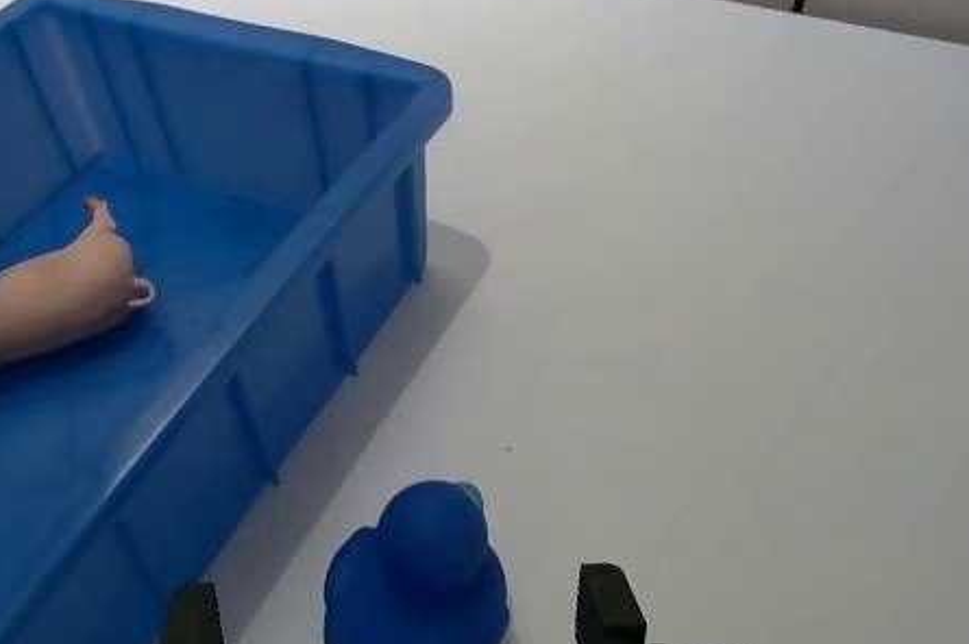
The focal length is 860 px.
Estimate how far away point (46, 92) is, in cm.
33.0
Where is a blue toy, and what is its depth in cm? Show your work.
Pixel: (416, 584)
Opposite edges: (325, 617), (500, 562)
Size in the image = √((500 - 325)² + (617 - 562)²) = 183 px
Physical size ≈ 4.4 cm
Depth = focal length × physical size / size in the image = 860 × 4.4 / 183 = 20.7 cm
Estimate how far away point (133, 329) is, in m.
0.299
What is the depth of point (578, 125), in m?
0.364
